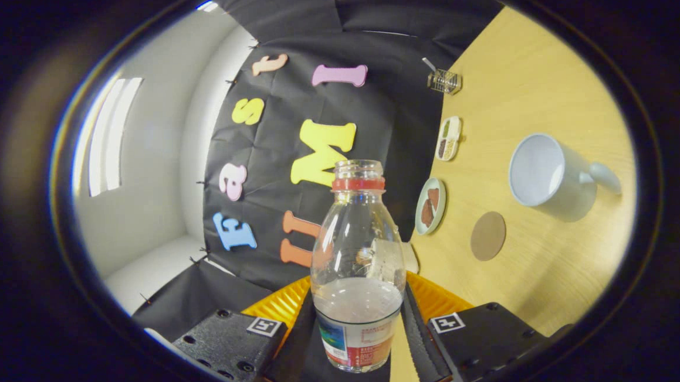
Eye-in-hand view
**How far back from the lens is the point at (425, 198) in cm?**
It's roughly 57.6 centimetres from the lens.

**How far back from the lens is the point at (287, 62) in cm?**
It's roughly 88.1 centimetres from the lens.

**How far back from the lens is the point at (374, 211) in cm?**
It's roughly 9.7 centimetres from the lens.

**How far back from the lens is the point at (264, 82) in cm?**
It's roughly 93.5 centimetres from the lens.

